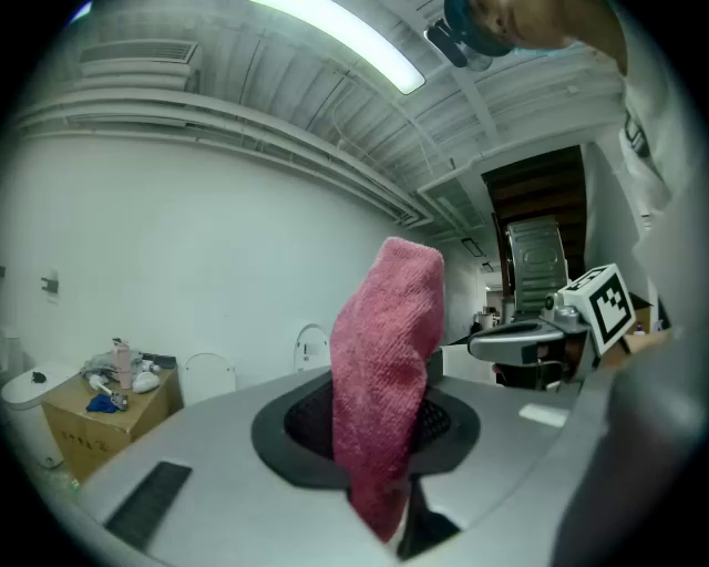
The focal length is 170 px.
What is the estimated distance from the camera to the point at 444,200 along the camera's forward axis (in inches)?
80.78

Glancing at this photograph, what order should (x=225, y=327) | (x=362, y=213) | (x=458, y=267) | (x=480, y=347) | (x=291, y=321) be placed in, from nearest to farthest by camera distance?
(x=480, y=347), (x=225, y=327), (x=291, y=321), (x=362, y=213), (x=458, y=267)

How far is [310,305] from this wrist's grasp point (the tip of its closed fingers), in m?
1.582

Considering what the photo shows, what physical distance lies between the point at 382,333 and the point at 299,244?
1691 millimetres

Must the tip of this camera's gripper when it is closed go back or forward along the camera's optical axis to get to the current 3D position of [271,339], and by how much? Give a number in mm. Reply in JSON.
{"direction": "forward", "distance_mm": 1234}

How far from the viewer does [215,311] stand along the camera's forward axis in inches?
42.99

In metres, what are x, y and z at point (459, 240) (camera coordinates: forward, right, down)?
(3.465, 2.386, -0.941)

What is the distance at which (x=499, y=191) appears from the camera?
1620 mm

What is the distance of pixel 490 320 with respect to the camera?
4485 millimetres

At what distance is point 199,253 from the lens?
105.1 centimetres

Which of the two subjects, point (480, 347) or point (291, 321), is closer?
point (480, 347)

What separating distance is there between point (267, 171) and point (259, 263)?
99.1cm

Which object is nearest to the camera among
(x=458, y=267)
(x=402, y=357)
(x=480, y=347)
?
(x=402, y=357)

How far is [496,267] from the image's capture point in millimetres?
4411

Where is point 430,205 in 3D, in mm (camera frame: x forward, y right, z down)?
(2334, 1149, -1176)

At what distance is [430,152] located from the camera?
156.2 cm

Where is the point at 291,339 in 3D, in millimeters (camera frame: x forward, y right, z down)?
(1454, -593, 539)

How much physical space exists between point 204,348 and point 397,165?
9.127 feet

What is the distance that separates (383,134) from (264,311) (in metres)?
2.150

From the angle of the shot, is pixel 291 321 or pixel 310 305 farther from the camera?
pixel 310 305

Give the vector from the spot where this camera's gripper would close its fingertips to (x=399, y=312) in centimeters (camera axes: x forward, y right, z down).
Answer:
(-4.0, 1.1, -4.0)

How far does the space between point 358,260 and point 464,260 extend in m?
3.937

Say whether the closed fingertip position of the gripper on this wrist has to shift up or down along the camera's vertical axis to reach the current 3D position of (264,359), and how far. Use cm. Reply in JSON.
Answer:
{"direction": "down", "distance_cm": 62.6}

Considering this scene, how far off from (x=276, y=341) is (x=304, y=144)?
1919mm

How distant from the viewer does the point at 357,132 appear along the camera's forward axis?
56.76 inches

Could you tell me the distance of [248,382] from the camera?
115.6 centimetres

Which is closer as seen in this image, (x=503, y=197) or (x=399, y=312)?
(x=399, y=312)
